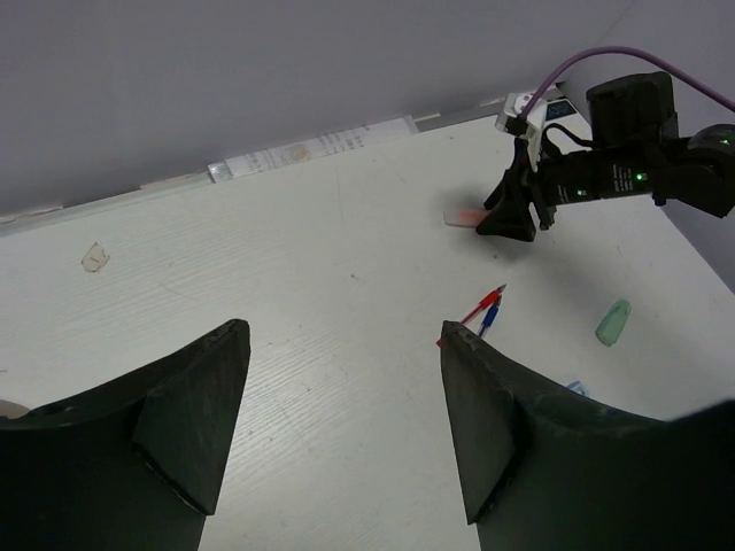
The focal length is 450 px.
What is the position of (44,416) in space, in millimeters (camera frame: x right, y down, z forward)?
(-50, 22, 71)

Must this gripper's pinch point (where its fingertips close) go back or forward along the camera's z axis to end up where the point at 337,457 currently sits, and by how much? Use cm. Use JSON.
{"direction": "forward", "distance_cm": 27.7}

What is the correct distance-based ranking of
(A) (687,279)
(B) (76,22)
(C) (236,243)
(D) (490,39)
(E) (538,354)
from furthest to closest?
1. (A) (687,279)
2. (D) (490,39)
3. (E) (538,354)
4. (C) (236,243)
5. (B) (76,22)

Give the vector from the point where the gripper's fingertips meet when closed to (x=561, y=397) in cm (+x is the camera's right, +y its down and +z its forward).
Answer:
(4.3, 0.5, -6.7)

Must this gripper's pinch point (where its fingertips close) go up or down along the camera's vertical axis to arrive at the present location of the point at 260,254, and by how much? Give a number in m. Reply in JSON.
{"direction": "up", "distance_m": 0.045}

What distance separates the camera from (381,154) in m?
0.624

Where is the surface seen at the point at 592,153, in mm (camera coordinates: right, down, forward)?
(253, -137, 485)

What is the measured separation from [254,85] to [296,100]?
67 mm

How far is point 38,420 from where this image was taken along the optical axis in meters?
0.066

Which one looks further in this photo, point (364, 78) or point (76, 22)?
point (364, 78)

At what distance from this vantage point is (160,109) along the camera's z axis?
0.435m

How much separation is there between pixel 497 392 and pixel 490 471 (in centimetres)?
1.8

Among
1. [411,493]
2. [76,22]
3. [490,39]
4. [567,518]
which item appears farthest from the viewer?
[490,39]

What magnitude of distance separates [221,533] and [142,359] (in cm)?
16.6

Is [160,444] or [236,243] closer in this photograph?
[160,444]

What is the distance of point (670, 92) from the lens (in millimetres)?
434

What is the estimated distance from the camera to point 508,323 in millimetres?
560

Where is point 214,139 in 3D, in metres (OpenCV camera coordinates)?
(-0.165, -0.160, 0.512)

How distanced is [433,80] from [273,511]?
1.892 ft

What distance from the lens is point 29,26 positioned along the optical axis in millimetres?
313

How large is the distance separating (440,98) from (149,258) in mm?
488

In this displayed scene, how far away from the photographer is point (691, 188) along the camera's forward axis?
419 millimetres

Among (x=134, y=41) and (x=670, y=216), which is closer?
(x=134, y=41)

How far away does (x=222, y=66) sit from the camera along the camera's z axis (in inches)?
16.88

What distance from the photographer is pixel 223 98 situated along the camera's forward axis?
0.465 m

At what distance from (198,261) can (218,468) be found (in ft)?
1.253

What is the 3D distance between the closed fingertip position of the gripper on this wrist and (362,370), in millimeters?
334
